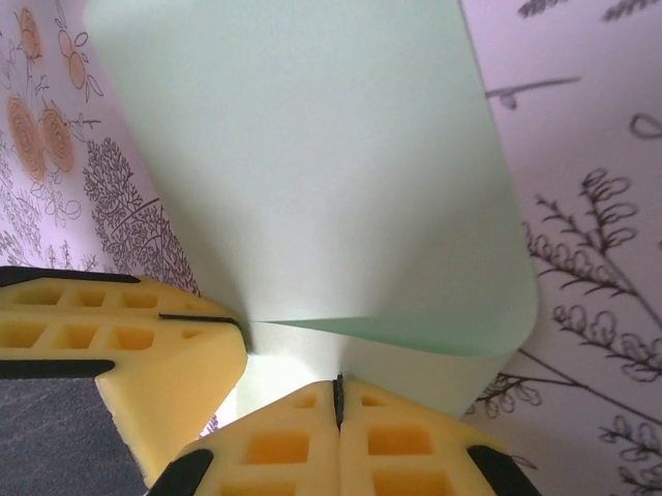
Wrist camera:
What's the z-distance of the spot at pixel (567, 277) from the camera? Reply in plain English.
6.1 cm or so.
Given the spot at pixel (187, 400) and the spot at pixel (396, 151), return the one closer to the camera. Reply in plain English.
Going with the spot at pixel (396, 151).
How far is the curled sheet at (310, 176) from the spot at pixel (465, 328)? Reply in plain English.
They're about 4.4 cm apart.
What's the range from the camera to the curled sheet at (310, 176)? Reply in plain English.
Its depth is about 8.7 cm.
